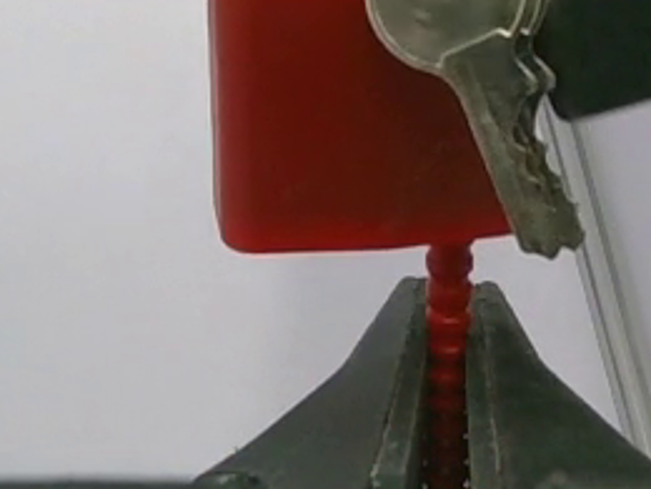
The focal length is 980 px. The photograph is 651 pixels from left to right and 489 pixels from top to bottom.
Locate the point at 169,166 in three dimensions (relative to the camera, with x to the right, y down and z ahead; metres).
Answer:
(-0.106, -0.055, 0.695)

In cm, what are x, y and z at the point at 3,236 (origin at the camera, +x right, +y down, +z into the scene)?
(-19.9, -0.6, 64.6)

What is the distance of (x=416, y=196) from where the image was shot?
10.4 cm

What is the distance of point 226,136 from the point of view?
0.102 meters

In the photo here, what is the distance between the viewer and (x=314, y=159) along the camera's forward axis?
102 mm

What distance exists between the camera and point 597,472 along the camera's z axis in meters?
0.077

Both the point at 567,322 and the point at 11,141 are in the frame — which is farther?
the point at 567,322

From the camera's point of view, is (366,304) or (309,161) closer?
(309,161)

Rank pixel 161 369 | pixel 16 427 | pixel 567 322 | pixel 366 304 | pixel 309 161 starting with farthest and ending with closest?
pixel 567 322
pixel 366 304
pixel 161 369
pixel 16 427
pixel 309 161

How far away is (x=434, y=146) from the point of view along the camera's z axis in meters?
0.101

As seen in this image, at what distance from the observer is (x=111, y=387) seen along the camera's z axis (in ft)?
2.204

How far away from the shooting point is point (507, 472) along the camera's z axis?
0.255ft

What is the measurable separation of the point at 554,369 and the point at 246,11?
0.790 metres

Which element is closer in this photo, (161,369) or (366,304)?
(161,369)

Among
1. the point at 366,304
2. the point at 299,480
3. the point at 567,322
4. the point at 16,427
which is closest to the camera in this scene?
the point at 299,480

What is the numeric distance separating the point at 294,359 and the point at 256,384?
33 millimetres

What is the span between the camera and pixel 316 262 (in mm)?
740

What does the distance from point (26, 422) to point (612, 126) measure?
1.646 ft

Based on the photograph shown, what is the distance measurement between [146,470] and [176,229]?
0.161 m

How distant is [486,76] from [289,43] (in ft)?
0.066

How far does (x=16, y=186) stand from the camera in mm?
652

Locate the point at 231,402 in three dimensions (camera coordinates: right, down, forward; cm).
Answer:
(-6.3, 10.9, 70.8)

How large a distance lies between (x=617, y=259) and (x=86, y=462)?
465mm
